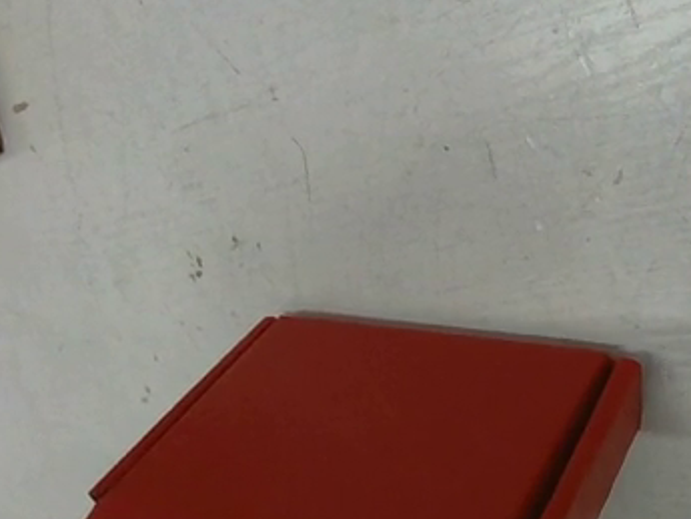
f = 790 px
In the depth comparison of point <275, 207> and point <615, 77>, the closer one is point <615, 77>.
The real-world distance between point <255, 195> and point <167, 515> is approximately 110 mm.
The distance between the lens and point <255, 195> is 266 mm.
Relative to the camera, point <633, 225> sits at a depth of 182 mm.
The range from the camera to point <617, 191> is 183 mm.
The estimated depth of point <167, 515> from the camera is 195 mm.
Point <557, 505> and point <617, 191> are 75 mm apart.
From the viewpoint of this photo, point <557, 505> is 159 mm away.
